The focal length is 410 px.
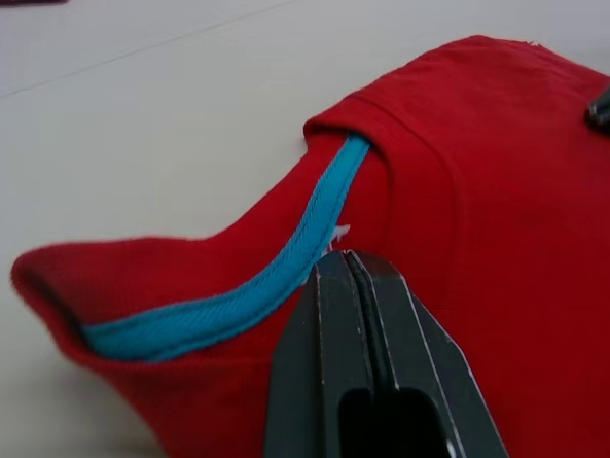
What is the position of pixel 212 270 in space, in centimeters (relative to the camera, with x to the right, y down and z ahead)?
(-2.3, 1.0, 10.2)

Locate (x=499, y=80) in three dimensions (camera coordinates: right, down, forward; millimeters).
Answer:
(89, -68, 184)

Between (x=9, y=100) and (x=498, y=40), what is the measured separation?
255 mm

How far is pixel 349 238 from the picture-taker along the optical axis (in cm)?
11.8

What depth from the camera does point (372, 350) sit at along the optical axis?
63 mm

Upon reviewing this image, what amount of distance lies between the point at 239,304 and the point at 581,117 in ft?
0.54

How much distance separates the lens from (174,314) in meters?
0.09

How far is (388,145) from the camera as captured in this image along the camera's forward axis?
142 mm

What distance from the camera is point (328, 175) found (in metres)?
0.13

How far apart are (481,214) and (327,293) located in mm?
75

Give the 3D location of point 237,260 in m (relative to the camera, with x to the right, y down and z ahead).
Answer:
(-0.018, 0.008, 0.107)

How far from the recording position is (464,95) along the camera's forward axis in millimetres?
174

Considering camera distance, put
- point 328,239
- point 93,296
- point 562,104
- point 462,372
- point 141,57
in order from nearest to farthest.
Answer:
point 462,372
point 93,296
point 328,239
point 562,104
point 141,57

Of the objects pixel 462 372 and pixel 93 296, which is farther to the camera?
pixel 93 296

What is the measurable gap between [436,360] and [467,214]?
0.240 feet

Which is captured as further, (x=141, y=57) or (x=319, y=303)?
(x=141, y=57)

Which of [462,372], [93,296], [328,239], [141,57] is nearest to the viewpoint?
[462,372]

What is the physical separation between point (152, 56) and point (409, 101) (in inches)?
6.60

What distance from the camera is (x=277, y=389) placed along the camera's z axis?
5.7cm

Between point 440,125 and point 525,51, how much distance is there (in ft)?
0.29

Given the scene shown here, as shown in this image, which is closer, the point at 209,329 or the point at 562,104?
the point at 209,329

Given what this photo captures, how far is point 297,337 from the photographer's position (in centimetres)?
6.4

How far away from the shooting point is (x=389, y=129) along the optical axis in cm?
14.9
